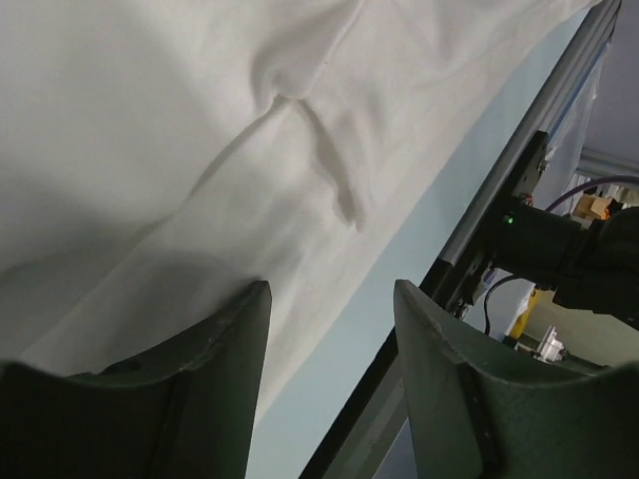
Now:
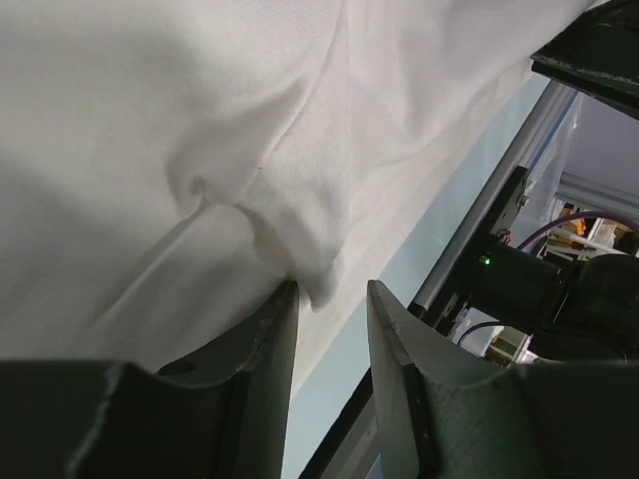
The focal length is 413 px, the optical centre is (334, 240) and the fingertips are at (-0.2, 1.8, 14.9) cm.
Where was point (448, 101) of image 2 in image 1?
[474, 27]
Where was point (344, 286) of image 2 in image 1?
[382, 217]
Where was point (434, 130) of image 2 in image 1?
[462, 57]
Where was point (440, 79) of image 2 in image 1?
[466, 7]
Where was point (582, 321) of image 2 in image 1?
[607, 265]
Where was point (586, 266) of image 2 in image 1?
[608, 221]
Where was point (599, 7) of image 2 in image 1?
out of view
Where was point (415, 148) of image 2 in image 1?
[446, 72]
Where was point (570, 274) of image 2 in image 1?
[592, 230]
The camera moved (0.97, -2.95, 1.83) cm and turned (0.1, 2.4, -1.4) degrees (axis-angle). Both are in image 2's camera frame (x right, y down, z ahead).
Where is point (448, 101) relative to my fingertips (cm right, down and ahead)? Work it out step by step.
In image 1: (474, 27)
Lens distortion: small
Without the rotation = (474, 27) rotated by (-0.1, -2.4, 1.4) degrees = (460, 34)
Disparity in y = 34 - 101 = -67 px
Pixels from centre = 34 - 240 = -206 px
Depth = (focal length * move down - pixels from centre * move ahead) / disparity = (413 * (-2.95) - (-206) * 1.83) / (-67) = (-1218.35 - (-376.98)) / (-67) = -841.37 / (-67) = 12.6 cm
Right of the camera = (x - centre x) * depth / focal length = (448 - 334) * 12.6 / 413 = 3.5 cm
Down from the camera = (y - centre y) * depth / focal length = (101 - 240) * 12.6 / 413 = -4.2 cm
From the fingertips = (right, down, depth) - fingertips = (3.5, -4.2, 12.6) - (-0.2, 1.8, 14.9) = (3.7, -6.0, -2.3) cm
Is that point where the fingertips would close? no
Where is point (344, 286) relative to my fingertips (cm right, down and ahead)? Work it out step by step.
In image 1: (382, 217)
Lens distortion: small
Without the rotation = (382, 217) rotated by (-0.1, -2.4, 1.4) degrees = (365, 219)
Disparity in y = 219 - 286 = -67 px
Pixels from centre = 219 - 240 = -21 px
Depth = (focal length * move down - pixels from centre * move ahead) / disparity = (413 * (-2.95) - (-21) * 1.83) / (-67) = (-1218.35 - (-38.43)) / (-67) = -1179.92 / (-67) = 17.6 cm
Right of the camera = (x - centre x) * depth / focal length = (344 - 334) * 17.6 / 413 = 0.4 cm
Down from the camera = (y - centre y) * depth / focal length = (286 - 240) * 17.6 / 413 = 2.0 cm
From the fingertips = (right, down, depth) - fingertips = (0.4, 2.0, 17.6) - (-0.2, 1.8, 14.9) = (0.6, 0.2, 2.7) cm
Is that point where the fingertips would close? no
